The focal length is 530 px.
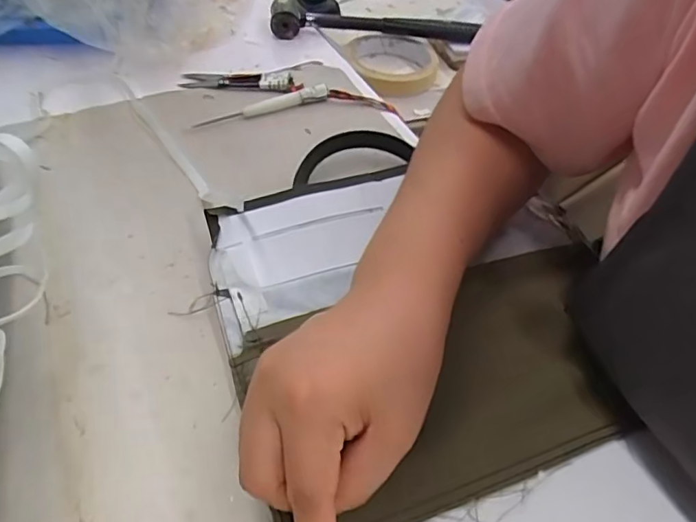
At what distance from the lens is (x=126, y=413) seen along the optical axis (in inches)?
10.56

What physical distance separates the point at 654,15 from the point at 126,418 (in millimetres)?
298

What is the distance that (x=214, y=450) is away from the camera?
25.9 cm

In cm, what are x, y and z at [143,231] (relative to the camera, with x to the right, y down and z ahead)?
(-14.0, -2.0, 35.4)

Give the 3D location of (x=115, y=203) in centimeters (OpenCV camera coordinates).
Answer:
(-16.8, -4.1, 37.1)

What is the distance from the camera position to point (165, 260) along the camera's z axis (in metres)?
0.341

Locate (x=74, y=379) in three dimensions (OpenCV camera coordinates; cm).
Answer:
(-14.9, 6.5, 27.9)

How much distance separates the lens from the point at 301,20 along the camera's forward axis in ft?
1.758

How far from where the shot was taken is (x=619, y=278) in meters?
0.238

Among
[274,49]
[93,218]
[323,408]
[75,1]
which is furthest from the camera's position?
[274,49]

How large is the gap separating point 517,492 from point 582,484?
3.0 centimetres

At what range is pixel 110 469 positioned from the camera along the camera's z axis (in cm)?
24.9

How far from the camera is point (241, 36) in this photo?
541mm

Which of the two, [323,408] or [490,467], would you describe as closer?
[323,408]

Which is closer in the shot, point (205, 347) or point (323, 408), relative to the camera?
point (323, 408)

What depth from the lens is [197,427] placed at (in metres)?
0.264

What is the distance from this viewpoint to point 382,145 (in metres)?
0.406

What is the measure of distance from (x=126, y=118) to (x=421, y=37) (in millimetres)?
313

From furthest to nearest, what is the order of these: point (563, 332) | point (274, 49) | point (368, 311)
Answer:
point (274, 49)
point (563, 332)
point (368, 311)

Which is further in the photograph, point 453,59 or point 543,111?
point 453,59

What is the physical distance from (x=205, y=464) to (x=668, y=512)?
0.211m

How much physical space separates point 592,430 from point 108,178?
1.165ft

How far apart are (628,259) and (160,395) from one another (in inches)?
9.18
